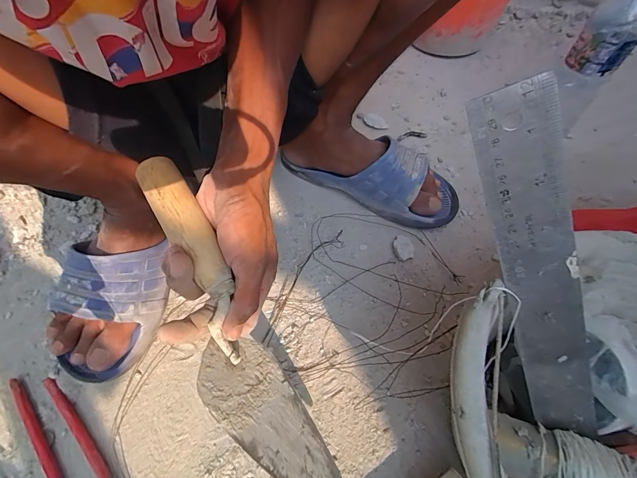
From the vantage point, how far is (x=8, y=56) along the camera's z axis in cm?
17.6

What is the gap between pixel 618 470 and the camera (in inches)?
7.57

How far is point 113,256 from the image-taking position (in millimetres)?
320

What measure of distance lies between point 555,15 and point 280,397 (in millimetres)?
999

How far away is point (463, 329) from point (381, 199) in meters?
0.246

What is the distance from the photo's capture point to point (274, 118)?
0.259 metres

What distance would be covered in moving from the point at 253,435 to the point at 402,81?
0.633 meters

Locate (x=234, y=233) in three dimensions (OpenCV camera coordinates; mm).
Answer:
(-63, -4, 231)

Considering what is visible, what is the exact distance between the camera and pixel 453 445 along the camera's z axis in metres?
0.288

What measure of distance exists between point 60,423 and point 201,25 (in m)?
0.380

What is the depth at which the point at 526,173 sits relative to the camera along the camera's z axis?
6.29 inches

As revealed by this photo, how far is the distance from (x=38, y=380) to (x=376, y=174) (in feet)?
1.447

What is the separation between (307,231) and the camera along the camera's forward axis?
42.3cm

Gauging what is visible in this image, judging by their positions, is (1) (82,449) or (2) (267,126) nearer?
(2) (267,126)

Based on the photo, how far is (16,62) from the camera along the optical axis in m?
0.180

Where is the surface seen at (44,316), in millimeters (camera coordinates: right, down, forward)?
(-320, 90, 362)

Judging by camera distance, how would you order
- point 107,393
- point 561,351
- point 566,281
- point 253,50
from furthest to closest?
point 107,393 → point 253,50 → point 561,351 → point 566,281

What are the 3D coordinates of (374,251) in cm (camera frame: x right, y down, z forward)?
(7.3, 1.7, 40.6)

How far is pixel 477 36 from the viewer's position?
0.606 m

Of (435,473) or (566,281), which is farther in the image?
(435,473)

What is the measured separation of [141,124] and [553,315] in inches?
13.47

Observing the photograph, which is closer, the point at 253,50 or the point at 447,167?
the point at 253,50

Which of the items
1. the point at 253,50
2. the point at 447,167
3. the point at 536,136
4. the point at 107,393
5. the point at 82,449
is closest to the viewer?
the point at 536,136
